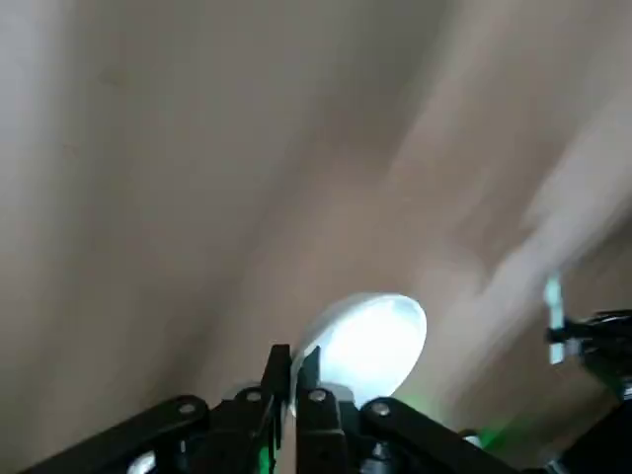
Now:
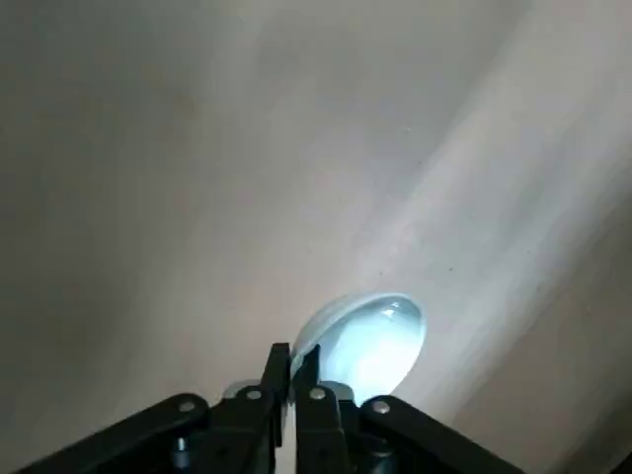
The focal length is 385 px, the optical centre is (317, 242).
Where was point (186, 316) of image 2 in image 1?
[337, 270]
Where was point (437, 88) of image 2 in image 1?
[536, 85]
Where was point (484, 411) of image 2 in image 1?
[538, 337]
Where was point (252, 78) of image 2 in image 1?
[406, 94]
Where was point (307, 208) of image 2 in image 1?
[430, 186]
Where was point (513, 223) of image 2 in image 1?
[581, 184]
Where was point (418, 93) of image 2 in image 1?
[521, 90]
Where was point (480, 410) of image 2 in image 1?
[535, 336]
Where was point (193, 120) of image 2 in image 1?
[362, 129]
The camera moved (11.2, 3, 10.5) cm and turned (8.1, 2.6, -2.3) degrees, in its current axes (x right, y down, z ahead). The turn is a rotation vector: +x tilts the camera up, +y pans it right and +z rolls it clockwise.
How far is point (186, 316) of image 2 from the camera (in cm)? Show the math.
Same point in image 1: (337, 270)
Lens distortion: small
With the camera's turn undone = (337, 270) rotated by (-8.1, -2.6, 2.3) degrees = (317, 326)
Disparity in x = 317 - 186 = 131 px
Pixels from centre = 317 - 317 = 0 px
Depth = (focal length · move right - pixels from centre · move ahead) / disparity = (385 · 11.2 - 0 · 10.5) / 131 = (4312 - 0) / 131 = 4312 / 131 = 32.9 cm
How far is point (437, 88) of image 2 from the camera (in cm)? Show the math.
Same point in image 1: (536, 85)
Lens distortion: small
With the camera's turn undone = (536, 85) rotated by (-8.1, -2.6, 2.3) degrees = (509, 156)
Disparity in x = 509 - 437 = 72 px
Pixels from centre = 509 - 317 = 192 px
Depth = (focal length · move right - pixels from centre · move ahead) / disparity = (385 · 11.2 - 192 · 10.5) / 72 = (4312 - 2016) / 72 = 2296 / 72 = 31.9 cm
